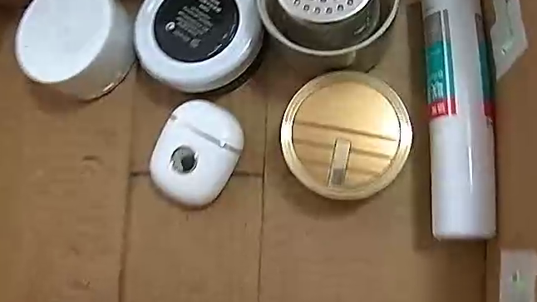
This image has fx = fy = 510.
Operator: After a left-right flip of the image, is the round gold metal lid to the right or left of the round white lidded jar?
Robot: left
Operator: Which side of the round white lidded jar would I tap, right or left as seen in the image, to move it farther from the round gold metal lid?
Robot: right
